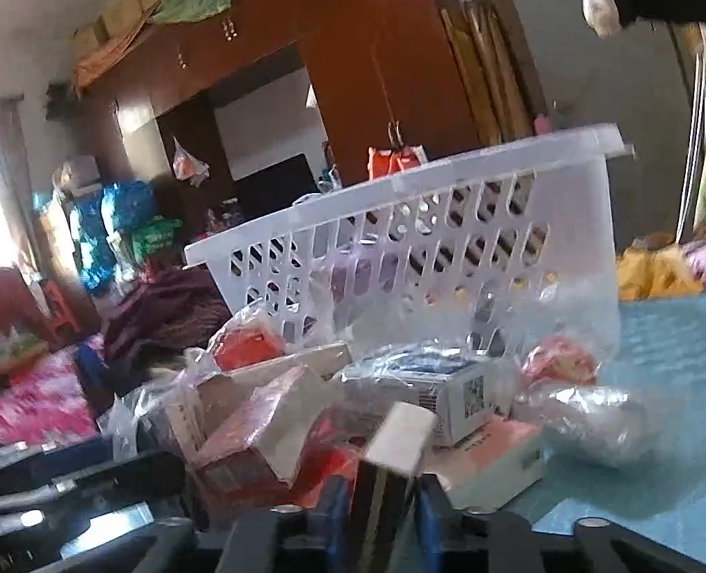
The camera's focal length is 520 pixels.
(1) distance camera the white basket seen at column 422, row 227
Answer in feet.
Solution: 0.9 feet
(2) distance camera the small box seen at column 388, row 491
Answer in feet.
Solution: 0.4 feet
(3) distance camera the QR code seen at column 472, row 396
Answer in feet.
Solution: 0.6 feet
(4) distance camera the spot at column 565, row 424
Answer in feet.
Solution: 0.6 feet
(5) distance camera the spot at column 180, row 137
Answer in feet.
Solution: 10.9 feet
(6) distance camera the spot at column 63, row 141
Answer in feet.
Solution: 11.9 feet
